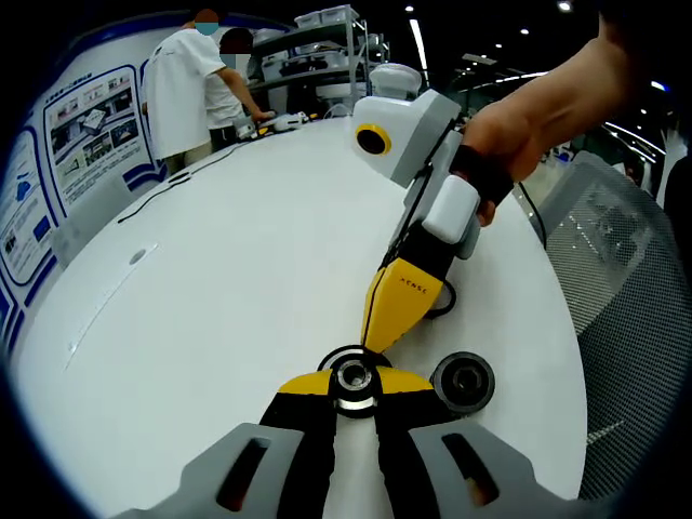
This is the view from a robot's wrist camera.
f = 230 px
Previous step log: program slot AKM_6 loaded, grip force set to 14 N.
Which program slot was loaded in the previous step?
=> Program slot AKM_6 was loaded.
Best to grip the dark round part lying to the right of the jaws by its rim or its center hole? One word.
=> Rim
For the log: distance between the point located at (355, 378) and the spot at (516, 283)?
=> 0.179 m
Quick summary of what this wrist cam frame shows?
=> A gripper with yellow-tipped jaws holds a small round metal part over a white table, while a hand brings in a second yellow-tipped device and people stand in the background.
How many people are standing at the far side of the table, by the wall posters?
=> Two people.
